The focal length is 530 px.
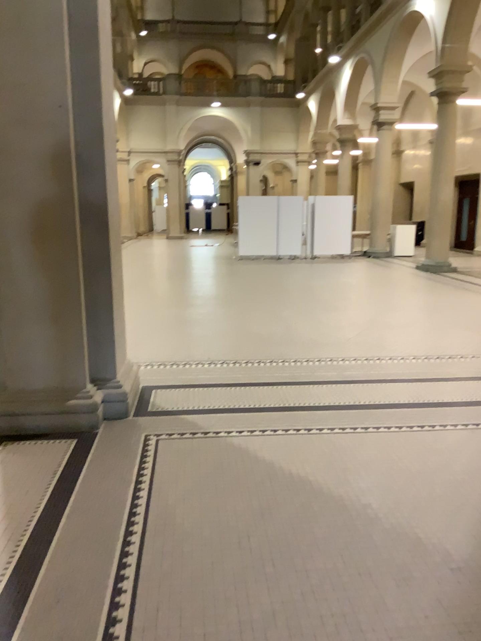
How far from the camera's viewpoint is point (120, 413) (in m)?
3.91

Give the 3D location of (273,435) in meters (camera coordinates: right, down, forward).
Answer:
(0.23, 0.83, 3.63)

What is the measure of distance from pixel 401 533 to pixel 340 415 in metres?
1.49

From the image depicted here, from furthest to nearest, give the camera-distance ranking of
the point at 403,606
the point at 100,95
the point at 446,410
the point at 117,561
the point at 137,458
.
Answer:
the point at 446,410 → the point at 100,95 → the point at 137,458 → the point at 117,561 → the point at 403,606

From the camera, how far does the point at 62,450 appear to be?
3396 millimetres

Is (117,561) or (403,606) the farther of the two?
(117,561)

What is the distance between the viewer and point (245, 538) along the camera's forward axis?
8.09 feet

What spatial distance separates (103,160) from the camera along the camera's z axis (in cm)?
366

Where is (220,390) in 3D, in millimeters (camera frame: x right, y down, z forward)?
(-160, 650, 4473)

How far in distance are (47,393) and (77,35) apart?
7.88ft

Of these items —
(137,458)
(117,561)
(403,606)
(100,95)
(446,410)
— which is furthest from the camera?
(446,410)

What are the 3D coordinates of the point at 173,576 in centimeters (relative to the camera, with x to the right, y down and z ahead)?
(-28, 109, 221)

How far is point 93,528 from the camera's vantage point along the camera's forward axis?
8.33 ft

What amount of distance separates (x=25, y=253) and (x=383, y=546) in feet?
9.11

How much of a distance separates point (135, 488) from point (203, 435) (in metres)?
0.79

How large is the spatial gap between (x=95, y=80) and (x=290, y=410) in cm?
273

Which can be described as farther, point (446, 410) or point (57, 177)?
point (446, 410)

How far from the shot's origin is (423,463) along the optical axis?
322 centimetres

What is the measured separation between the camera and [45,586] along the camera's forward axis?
2146 mm

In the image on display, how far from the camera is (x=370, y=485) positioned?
9.71ft

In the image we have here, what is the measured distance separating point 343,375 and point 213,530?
2591 mm

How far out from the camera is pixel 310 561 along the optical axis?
7.56ft

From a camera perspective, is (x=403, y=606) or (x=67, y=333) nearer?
(x=403, y=606)
